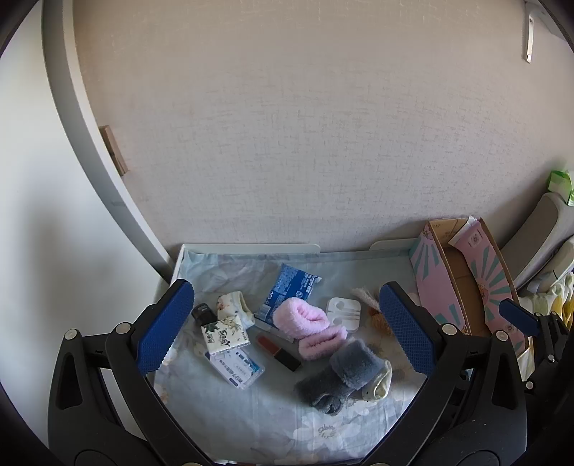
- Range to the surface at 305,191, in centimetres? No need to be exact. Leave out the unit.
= 34
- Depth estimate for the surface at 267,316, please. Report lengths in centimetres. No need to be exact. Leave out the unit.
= 34
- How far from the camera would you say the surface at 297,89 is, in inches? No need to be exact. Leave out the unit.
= 9
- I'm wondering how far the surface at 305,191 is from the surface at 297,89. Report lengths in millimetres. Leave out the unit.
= 160
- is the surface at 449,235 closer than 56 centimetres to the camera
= Yes.
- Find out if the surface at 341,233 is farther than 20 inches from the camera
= No.
